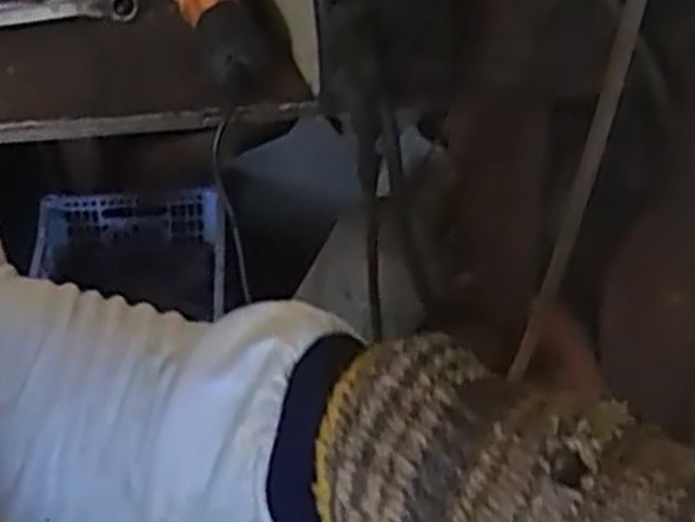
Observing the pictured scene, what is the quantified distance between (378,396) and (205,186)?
1477 mm

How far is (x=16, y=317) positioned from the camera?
32.8 cm

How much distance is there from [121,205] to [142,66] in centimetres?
64.7

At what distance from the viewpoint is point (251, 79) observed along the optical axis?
971 millimetres

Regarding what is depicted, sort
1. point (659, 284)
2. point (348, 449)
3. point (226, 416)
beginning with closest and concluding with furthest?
point (348, 449)
point (226, 416)
point (659, 284)

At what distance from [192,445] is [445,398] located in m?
0.085

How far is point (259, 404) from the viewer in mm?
296

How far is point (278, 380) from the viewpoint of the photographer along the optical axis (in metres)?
0.296

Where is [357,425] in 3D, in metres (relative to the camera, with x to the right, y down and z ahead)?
(0.003, 0.048, 0.281)

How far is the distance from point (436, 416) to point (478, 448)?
15 mm

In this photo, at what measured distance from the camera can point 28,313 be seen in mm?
334

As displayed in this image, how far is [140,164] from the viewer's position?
184.0 centimetres

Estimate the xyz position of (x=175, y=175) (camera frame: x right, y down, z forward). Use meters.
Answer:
(-0.329, -0.163, 1.802)

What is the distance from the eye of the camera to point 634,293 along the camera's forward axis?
953 mm

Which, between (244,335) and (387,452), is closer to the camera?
(387,452)

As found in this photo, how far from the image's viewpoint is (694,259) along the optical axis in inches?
34.64

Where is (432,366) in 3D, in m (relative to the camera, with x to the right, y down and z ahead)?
(0.026, 0.032, 0.295)

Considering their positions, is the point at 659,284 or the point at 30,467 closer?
the point at 30,467

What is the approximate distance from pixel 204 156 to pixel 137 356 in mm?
1482

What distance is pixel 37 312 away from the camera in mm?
338

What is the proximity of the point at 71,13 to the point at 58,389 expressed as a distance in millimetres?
969

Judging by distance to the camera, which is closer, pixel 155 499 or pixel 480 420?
pixel 480 420

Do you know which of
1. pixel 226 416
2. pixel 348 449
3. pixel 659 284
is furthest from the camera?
pixel 659 284
